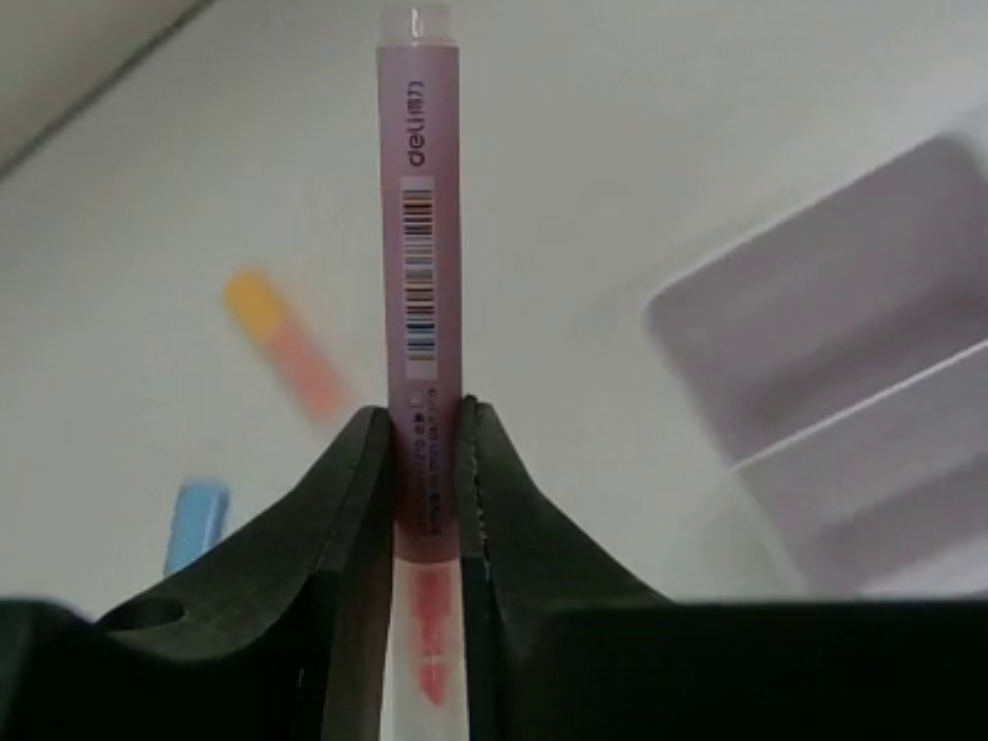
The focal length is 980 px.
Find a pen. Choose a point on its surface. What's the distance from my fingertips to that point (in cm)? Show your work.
Where the fingertips would meet: at (430, 427), depth ≈ 14.9 cm
Pen: at (418, 58), depth ≈ 13.4 cm
Ahead = object depth - fingertip depth = 13.4 - 14.9 = -1.5 cm
Right of the fingertips ≈ -0.1 cm
Down from the fingertips ≈ -5.3 cm
Distance = sqrt(ahead^2 + right^2 + down^2) = sqrt((-1.5)^2 + (-0.1)^2 + (-5.3)^2) = 5.5 cm
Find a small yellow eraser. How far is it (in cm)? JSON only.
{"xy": [258, 307], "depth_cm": 50.7}
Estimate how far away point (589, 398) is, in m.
0.411
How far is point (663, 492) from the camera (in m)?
0.385
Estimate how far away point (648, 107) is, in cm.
43.6
